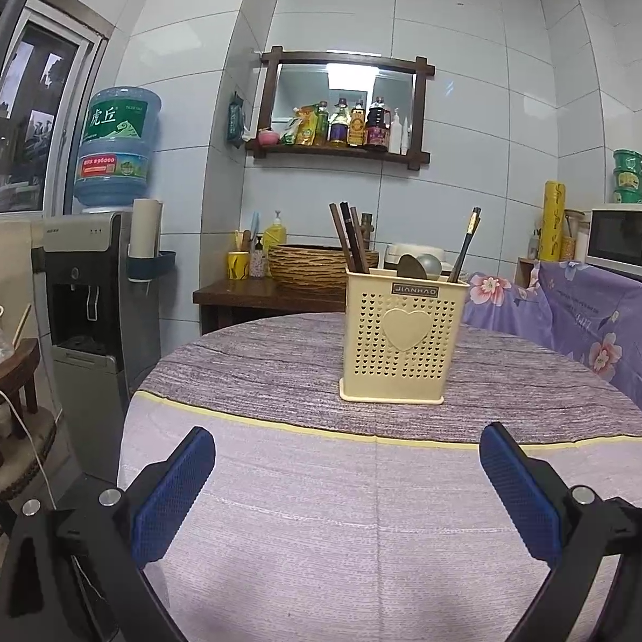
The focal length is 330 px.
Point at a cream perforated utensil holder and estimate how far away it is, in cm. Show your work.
Location: (396, 339)
Edge pixels: (345, 333), (456, 341)
Apparent size = sqrt((456 - 345)^2 + (341 - 333)^2) = 111 px
Physical size: about 13.3 cm
Depth = focal length * physical size / apparent size = 330 * 13.3 / 111 = 39.5 cm
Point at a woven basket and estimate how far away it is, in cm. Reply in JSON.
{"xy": [315, 268], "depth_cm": 98.2}
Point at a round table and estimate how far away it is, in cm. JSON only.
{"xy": [293, 510], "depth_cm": 22.2}
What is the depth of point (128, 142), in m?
0.690
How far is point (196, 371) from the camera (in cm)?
42.0
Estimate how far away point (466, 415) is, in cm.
38.0
